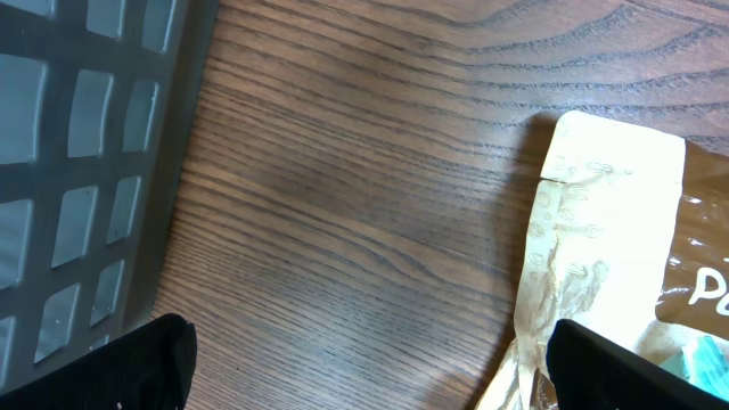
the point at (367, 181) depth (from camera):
17 centimeters
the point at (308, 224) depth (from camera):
18 centimeters
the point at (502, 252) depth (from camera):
17 centimeters
